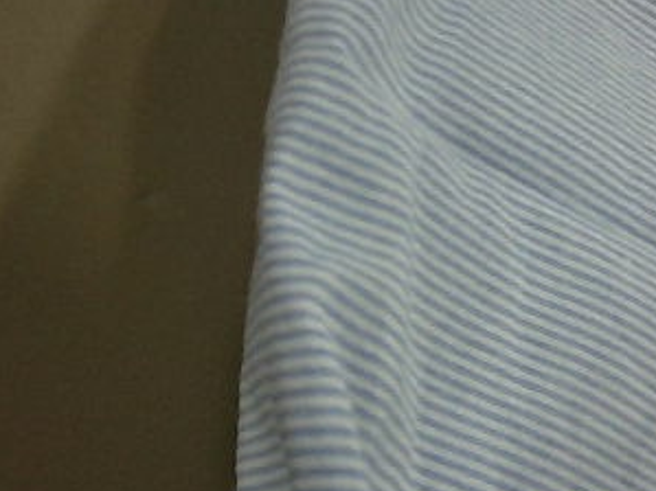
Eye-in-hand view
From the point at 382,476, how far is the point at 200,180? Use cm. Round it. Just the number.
6
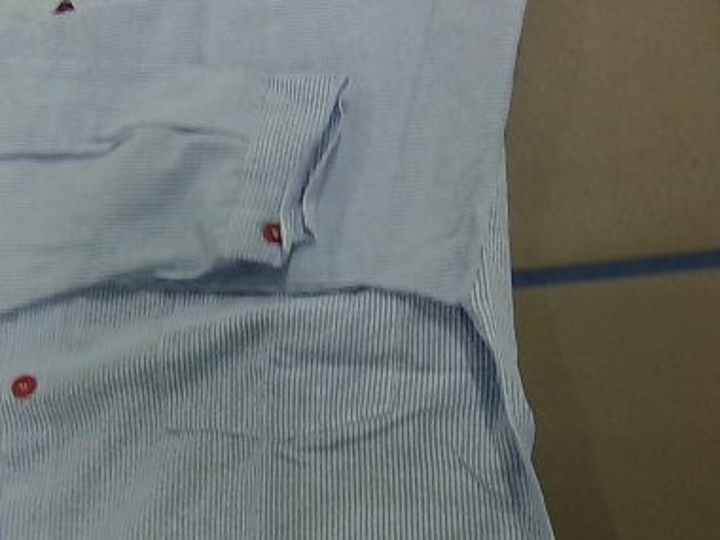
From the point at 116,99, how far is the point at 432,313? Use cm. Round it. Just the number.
22
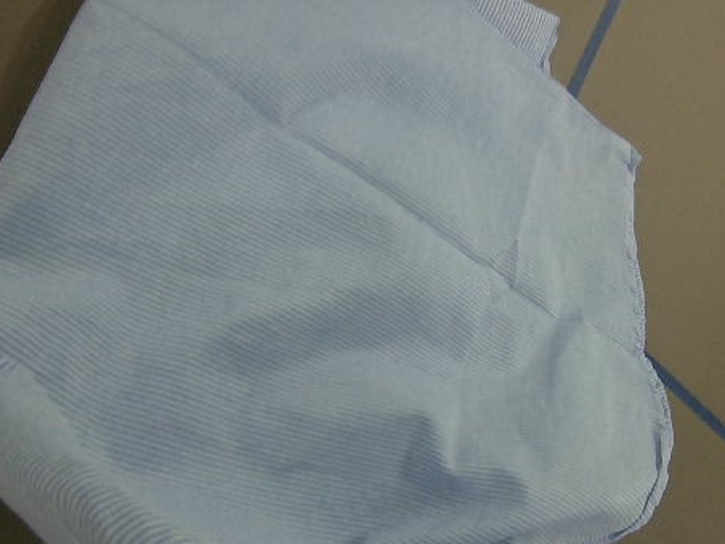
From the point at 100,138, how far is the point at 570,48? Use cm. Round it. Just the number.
31
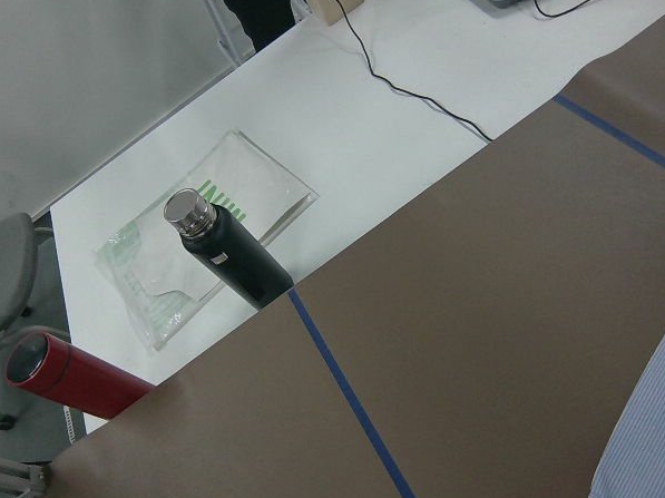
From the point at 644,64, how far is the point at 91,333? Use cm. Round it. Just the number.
90
